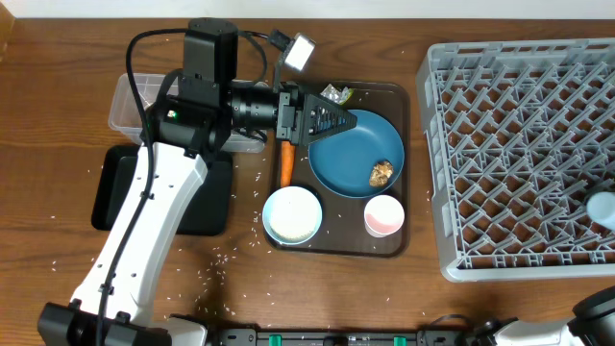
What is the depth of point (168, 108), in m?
0.482
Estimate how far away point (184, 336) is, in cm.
61.1
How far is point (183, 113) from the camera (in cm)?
47.9
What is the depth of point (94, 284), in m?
0.407
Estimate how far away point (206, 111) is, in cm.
48.4
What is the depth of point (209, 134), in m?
0.485
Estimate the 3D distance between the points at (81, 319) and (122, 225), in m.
0.108
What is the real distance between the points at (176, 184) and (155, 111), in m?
0.091
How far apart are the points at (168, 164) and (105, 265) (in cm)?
11.5
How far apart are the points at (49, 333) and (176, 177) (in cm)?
17.9
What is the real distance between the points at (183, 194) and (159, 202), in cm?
3.0
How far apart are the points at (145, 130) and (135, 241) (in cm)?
12.2
